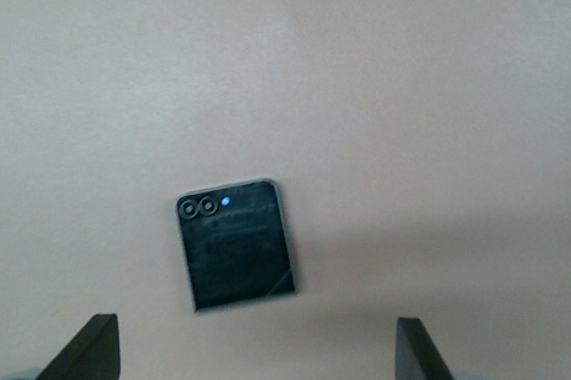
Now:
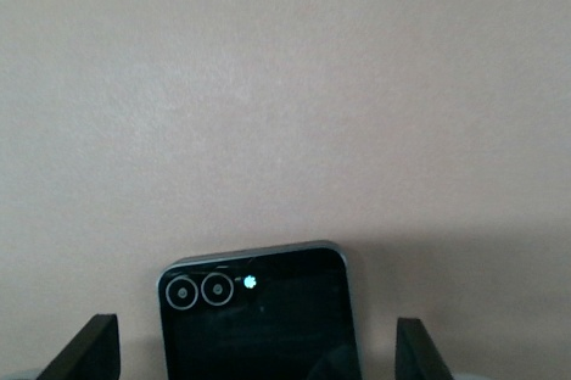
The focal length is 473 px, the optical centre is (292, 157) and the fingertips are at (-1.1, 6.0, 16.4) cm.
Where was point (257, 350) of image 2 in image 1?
[232, 239]
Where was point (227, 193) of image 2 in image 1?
[210, 155]
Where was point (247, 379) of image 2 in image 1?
[228, 255]
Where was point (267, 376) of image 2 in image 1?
[239, 253]
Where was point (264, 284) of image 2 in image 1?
[234, 201]
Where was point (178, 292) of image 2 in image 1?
[186, 209]
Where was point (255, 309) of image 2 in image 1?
[229, 215]
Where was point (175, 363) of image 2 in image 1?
[189, 248]
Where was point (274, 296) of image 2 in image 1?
[240, 209]
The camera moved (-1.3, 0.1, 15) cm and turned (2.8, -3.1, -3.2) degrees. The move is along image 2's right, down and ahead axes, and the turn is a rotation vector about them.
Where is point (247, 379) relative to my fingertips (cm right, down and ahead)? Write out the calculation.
Match in image 1: (228, 255)
Lens distortion: small
Without the rotation = (228, 255) rotated by (-2.8, 3.1, 3.2) degrees = (247, 276)
Parallax in y = 276 − 379 = -103 px
Pixels from centre = 276 − 157 = 119 px
Depth = (focal length × move down − pixels from centre × move ahead) / parallax = (473 × 0.1 − 119 × 15) / (-103) = (47.3 − 1785) / (-103) = -1737.7 / (-103) = 16.9 cm
Right of the camera = (x − centre x) × depth / focal length = (247 − 292) × 16.9 / 473 = -1.6 cm
Down from the camera = (y − centre y) × depth / focal length = (379 − 157) × 16.9 / 473 = 7.9 cm
From the fingertips = (right, down, depth) − fingertips = (-1.6, 7.9, 16.9) − (-1.1, 6.0, 16.4) = (-0.5, 1.9, 0.5) cm
Would closing now pinch that exact spot? no
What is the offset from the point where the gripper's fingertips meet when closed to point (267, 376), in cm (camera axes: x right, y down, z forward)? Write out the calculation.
Match in image 1: (239, 253)
Lens distortion: small
Without the rotation = (239, 253) rotated by (-2.8, 3.1, 3.2) degrees = (258, 274)
Parallax in y = 274 − 376 = -102 px
Pixels from centre = 274 − 157 = 117 px
Depth = (focal length × move down − pixels from centre × move ahead) / parallax = (473 × 0.1 − 117 × 15) / (-102) = (47.3 − 1755) / (-102) = -1707.7 / (-102) = 16.7 cm
Right of the camera = (x − centre x) × depth / focal length = (267 − 292) × 16.7 / 473 = -0.9 cm
Down from the camera = (y − centre y) × depth / focal length = (376 − 157) × 16.7 / 473 = 7.7 cm
From the fingertips = (right, down, depth) − fingertips = (-0.9, 7.7, 16.7) − (-1.1, 6.0, 16.4) = (0.2, 1.7, 0.3) cm
Would closing now pinch that exact spot? no
